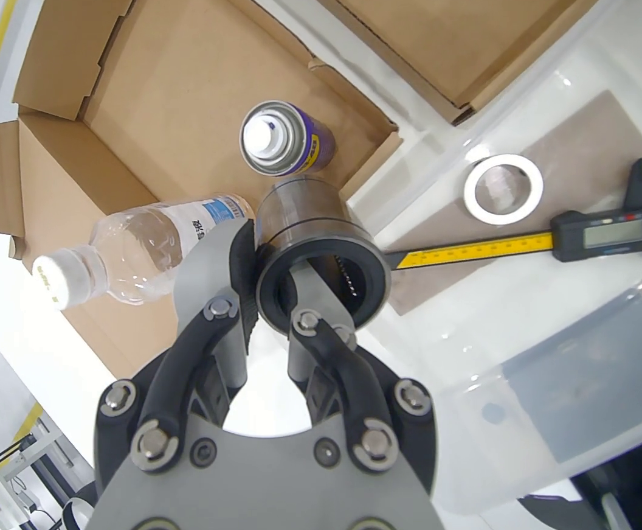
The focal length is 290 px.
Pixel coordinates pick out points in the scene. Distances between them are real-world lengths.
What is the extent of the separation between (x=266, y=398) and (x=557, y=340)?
290mm

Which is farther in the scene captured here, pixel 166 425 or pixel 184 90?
pixel 184 90

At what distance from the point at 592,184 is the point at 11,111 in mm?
2416

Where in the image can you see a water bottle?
(138, 251)

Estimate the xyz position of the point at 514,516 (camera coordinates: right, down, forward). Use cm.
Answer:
(20.8, 26.9, 33.0)

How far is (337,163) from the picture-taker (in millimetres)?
250

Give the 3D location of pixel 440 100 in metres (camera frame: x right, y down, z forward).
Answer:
(0.073, -0.100, 0.180)

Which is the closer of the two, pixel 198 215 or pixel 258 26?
pixel 198 215

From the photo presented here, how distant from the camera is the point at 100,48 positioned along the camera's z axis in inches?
9.62

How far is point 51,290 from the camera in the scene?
12.3 centimetres

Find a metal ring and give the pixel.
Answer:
(503, 189)

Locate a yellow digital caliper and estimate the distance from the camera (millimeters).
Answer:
(575, 233), 217 millimeters

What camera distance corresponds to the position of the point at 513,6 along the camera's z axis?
19.6 centimetres

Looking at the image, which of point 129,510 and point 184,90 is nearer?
point 129,510

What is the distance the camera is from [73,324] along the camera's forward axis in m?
0.391

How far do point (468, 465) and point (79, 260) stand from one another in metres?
0.355

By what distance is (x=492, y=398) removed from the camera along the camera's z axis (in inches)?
11.09

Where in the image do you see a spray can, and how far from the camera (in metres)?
[279,139], 0.151 metres

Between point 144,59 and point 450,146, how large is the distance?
29.9 centimetres

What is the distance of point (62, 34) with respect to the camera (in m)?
0.212

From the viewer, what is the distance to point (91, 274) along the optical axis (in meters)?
0.135

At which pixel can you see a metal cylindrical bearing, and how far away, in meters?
(319, 238), 0.112 meters
